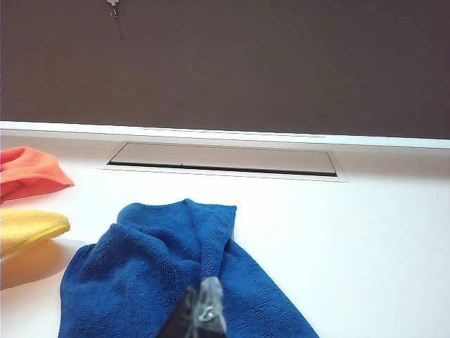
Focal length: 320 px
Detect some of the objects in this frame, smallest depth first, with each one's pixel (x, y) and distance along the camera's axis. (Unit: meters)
1. blue towel: [126, 284]; 0.270 m
2. yellow cloth: [20, 229]; 0.291 m
3. orange cloth: [25, 172]; 0.430 m

